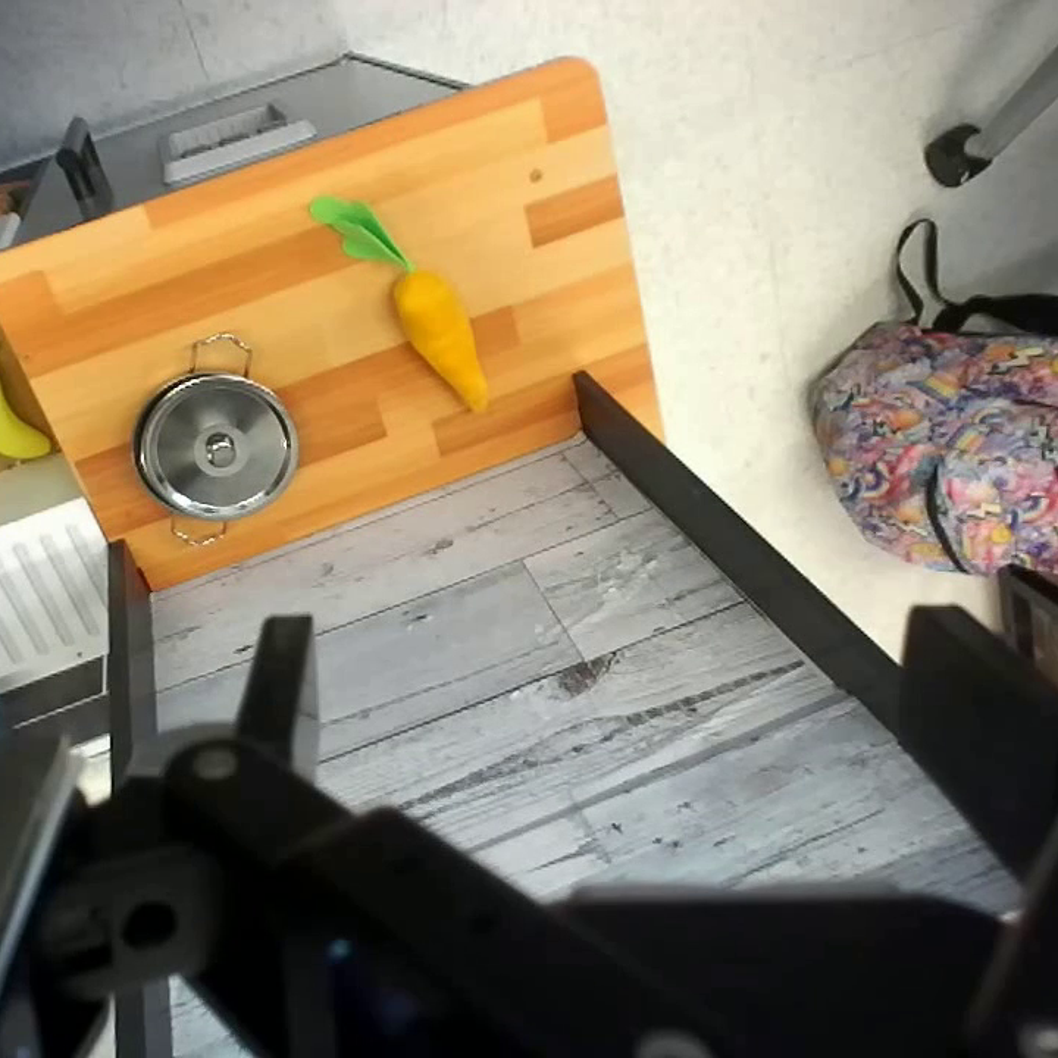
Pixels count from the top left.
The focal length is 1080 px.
Operator: Give me the width of the silver lid, please. Answer in a sentence.
Robot: Side to side, the width of the silver lid is about 3.9 inches.
Operator: The silver lid is how far from the camera? Answer in a sentence.
Robot: The depth of the silver lid is 26.0 inches.
